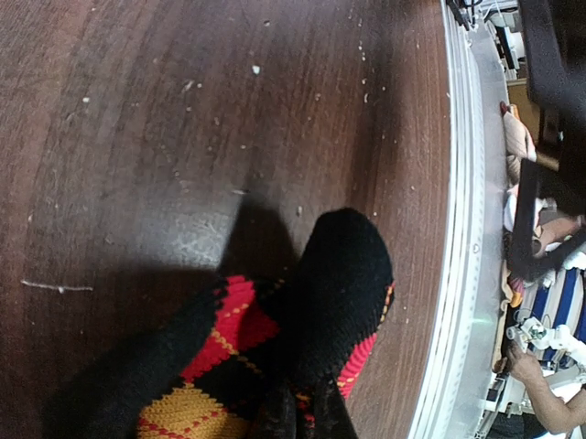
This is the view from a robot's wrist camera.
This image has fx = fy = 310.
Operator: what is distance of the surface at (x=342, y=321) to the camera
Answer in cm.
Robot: 8.2 centimeters
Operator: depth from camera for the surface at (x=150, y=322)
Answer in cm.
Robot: 7.4 centimeters
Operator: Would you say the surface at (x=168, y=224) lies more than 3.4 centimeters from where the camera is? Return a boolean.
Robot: true
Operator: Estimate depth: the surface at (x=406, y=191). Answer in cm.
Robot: 17.5 centimeters
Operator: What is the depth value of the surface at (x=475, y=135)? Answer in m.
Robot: 0.304 meters
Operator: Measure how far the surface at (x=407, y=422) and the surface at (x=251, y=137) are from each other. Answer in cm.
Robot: 23.8 centimeters
